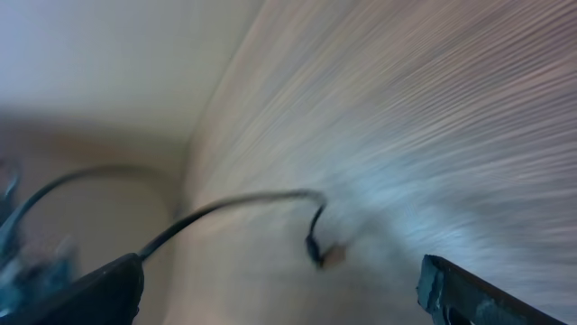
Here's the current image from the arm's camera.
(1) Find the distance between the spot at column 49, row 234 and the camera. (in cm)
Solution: 81.5cm
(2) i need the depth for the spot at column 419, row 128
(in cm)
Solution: 17.6cm
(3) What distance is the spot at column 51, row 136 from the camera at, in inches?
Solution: 35.1in
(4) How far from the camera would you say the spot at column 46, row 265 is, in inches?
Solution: 9.2in
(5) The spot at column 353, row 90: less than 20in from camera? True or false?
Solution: true
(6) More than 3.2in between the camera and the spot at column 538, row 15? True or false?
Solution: true
